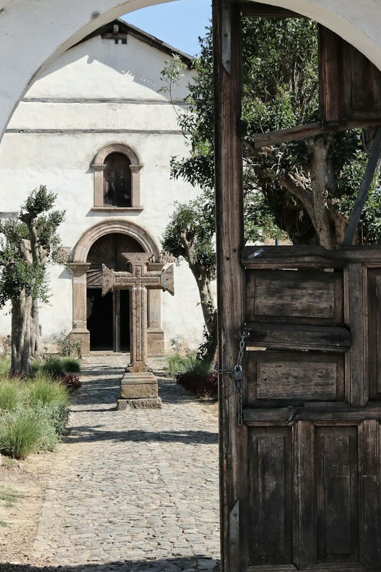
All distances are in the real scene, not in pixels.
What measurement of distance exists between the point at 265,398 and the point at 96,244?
73.6ft

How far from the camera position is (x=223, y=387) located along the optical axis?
4.74m

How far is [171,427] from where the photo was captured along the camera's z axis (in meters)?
12.9

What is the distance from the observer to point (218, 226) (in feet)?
15.8

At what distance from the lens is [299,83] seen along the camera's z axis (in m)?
12.3

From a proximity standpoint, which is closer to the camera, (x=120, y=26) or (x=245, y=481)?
(x=245, y=481)

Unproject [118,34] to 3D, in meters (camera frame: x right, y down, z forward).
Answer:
(-2.16, -7.61, 26.22)

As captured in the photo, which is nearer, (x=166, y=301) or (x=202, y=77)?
(x=202, y=77)

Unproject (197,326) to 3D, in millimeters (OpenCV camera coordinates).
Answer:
(214, 1226, 26291)

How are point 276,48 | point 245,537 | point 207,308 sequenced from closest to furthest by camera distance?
point 245,537
point 276,48
point 207,308

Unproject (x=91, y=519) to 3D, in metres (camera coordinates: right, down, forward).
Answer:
(-0.83, 1.95, 7.20)

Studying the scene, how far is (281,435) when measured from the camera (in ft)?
15.7

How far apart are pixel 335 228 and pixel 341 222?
96 mm

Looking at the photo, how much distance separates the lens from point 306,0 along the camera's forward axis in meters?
4.49

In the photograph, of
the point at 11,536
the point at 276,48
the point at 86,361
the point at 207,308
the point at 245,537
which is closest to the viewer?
the point at 245,537

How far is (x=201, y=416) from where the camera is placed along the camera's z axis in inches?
555

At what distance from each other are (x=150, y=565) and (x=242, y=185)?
8.47ft

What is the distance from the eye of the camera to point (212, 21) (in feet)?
15.9

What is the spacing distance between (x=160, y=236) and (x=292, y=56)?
14.9 metres

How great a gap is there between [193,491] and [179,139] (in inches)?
775

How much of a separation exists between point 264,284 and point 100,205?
21.9 meters

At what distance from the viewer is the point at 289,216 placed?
1185 centimetres

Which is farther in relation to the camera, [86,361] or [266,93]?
[86,361]
